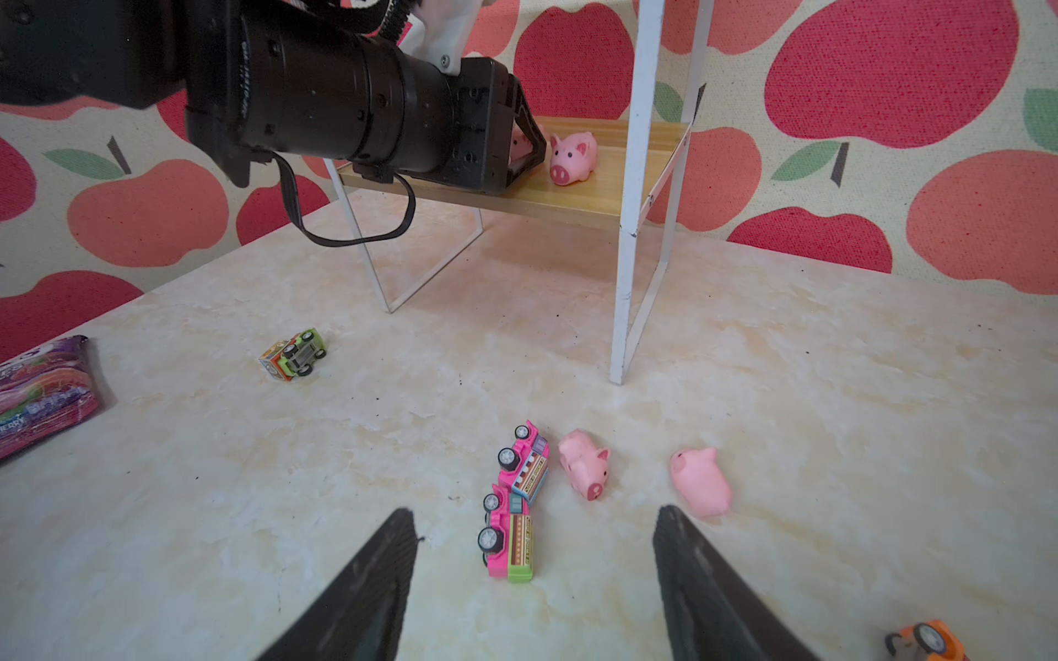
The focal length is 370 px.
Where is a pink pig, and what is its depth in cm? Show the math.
Location: (575, 152)
Edge pixels: (551, 158), (597, 158)
Size in pixels = 597 − 551 = 46 px
Physical size ≈ 3.5 cm
Distance from the camera = focal length × physical size / size in pixels = 370 × 3.5 / 46 = 28.2 cm
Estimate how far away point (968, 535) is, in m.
0.238
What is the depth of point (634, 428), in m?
0.314
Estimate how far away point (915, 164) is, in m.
0.397
